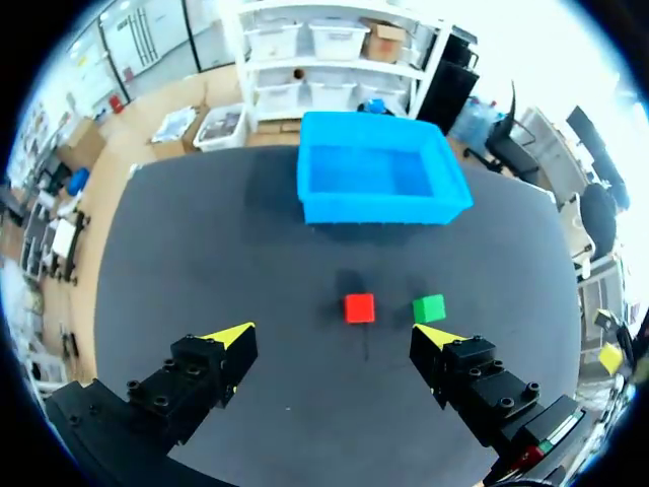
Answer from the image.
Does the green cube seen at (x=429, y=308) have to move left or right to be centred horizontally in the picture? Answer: left
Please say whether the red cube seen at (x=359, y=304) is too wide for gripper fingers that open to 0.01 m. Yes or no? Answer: yes
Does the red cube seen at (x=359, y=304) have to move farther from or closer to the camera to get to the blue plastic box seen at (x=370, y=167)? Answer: farther
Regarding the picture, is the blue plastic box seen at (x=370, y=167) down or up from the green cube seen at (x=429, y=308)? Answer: up
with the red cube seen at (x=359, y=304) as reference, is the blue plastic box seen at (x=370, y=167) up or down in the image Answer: up
